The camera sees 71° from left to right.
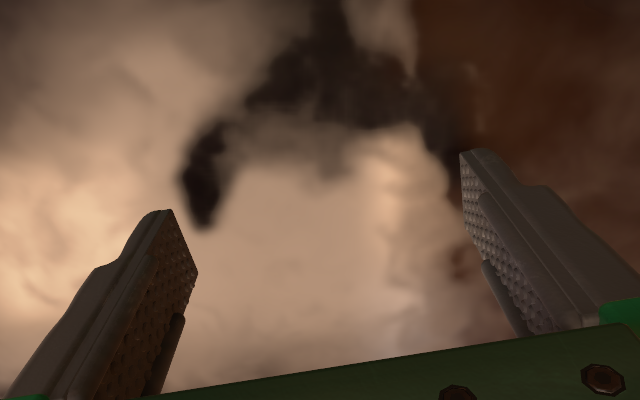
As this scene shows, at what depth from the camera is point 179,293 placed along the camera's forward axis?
14.4 centimetres

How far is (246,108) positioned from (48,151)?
0.234 feet

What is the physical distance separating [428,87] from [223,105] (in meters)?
0.07

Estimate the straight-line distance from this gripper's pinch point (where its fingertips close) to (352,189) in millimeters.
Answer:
19

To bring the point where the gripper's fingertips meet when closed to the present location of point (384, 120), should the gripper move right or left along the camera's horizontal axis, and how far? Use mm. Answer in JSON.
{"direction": "right", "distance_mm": 22}

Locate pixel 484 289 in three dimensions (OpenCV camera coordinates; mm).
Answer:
(68, 37, 188)

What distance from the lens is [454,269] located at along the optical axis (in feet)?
0.60

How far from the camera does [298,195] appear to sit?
0.17m

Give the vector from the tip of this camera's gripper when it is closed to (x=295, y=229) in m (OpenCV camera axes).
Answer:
(-0.009, 0.006, 0.020)

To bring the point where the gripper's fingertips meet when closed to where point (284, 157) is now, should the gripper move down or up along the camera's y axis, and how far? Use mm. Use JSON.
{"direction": "up", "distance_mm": 21}

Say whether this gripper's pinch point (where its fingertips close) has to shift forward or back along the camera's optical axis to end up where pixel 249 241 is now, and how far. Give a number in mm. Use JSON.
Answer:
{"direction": "forward", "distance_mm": 22}

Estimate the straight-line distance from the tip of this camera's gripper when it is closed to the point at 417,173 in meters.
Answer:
0.04

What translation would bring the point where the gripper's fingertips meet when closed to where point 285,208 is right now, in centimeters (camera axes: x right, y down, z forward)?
(-1.3, -0.2, 1.5)

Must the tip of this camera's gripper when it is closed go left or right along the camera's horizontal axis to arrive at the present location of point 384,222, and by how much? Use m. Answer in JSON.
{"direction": "right", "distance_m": 0.025}

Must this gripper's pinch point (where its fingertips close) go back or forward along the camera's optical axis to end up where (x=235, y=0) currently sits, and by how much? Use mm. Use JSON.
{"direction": "back", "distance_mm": 19}

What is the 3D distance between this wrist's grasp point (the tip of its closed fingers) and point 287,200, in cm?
1.9

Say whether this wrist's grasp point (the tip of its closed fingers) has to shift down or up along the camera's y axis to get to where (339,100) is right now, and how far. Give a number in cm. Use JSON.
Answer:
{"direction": "up", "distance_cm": 3.8}

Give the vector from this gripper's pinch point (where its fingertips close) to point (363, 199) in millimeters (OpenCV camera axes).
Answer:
(16, -6, 14)

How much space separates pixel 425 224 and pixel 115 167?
4.54 inches

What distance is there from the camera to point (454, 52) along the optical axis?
0.14 meters
